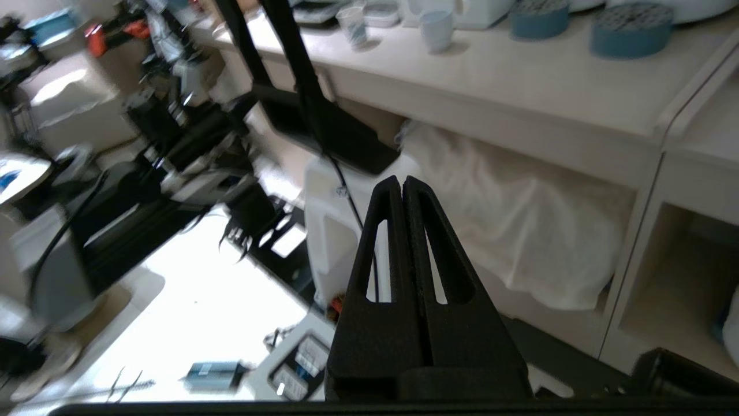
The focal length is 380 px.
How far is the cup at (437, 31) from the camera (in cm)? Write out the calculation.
True size ≈ 7.1 cm
Opposite edges: (421, 31), (452, 31)
Size in pixels = 452 - 421 = 31 px
Depth = focal length × true size / size in pixels = 380 × 7.1 / 31 = 87.0 cm
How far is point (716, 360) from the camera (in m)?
0.712
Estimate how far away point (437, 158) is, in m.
1.142
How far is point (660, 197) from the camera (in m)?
0.547
